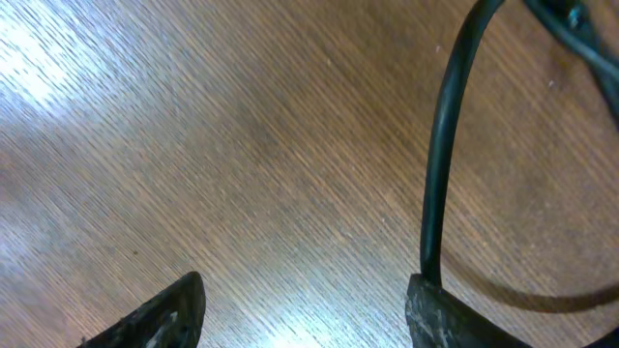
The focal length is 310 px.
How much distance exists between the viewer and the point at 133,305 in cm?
14.9

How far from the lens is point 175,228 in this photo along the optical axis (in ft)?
0.459

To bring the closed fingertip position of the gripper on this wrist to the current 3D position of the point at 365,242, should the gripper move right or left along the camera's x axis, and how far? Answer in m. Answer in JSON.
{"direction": "right", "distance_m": 0.024}

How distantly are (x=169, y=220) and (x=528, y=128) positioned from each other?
0.494 ft

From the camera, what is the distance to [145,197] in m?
0.139

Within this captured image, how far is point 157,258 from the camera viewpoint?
0.143 meters

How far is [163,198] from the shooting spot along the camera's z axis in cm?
13.8

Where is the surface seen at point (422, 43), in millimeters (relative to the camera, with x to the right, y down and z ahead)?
(43, -48, 116)

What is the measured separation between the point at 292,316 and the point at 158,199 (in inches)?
3.12

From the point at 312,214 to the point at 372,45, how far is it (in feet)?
0.229

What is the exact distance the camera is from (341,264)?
5.23 inches

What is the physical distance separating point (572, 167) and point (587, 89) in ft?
0.093

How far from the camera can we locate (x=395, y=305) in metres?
0.133

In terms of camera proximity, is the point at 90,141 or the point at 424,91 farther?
the point at 90,141

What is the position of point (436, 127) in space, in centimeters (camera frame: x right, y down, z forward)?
(4.7, -1.7, 11.3)

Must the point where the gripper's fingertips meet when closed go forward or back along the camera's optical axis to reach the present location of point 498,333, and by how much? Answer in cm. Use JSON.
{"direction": "back", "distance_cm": 3.5}

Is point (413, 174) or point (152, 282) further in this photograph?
point (152, 282)

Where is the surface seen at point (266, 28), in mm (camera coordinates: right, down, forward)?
(-16, -56, 122)

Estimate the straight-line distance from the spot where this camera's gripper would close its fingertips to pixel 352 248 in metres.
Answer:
0.041

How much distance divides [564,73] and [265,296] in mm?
146

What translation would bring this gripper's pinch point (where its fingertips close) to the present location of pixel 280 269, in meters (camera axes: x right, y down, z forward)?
(-0.011, 0.007, 0.042)

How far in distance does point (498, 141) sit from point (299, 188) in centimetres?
7.9

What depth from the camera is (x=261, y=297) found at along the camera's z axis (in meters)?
0.140

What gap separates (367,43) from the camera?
0.118 meters
